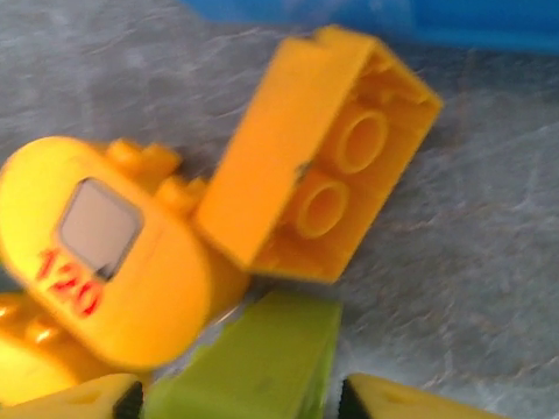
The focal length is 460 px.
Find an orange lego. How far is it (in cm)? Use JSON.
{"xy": [337, 119], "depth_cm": 8.7}
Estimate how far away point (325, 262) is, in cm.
10.6
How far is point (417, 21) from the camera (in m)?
0.080
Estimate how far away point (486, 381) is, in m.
0.110
